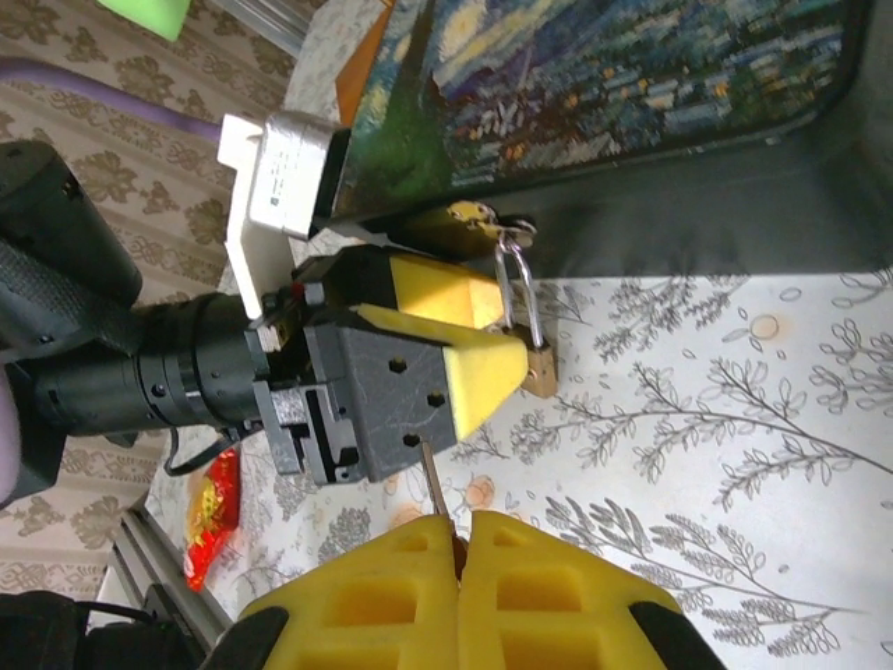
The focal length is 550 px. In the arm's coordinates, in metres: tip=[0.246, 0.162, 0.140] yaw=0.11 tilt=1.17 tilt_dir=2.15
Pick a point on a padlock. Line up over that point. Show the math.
Padlock: pixel (540, 383)
Where the gripper would land: (751, 583)
Error right in the picture ≈ -0.062 m
Error up in the picture ≈ 0.086 m
Picture right, in the arm's axes = (cos(yaw), sin(yaw)) = (cos(0.11), sin(0.11)) = (0.994, 0.110)
Picture up, in the arm's axes = (-sin(yaw), cos(yaw)) = (-0.110, 0.994)
Move = error right × picture right + error up × picture up = -0.062 × (0.994, 0.110) + 0.086 × (-0.110, 0.994) = (-0.071, 0.079) m
New position = tip + move = (0.246, 0.162) + (-0.071, 0.079) = (0.175, 0.241) m
Distance to move = √((-0.071)² + 0.079²) = 0.106 m
Already lined up (within 0.02 m)? 0.106 ≥ 0.02, so no
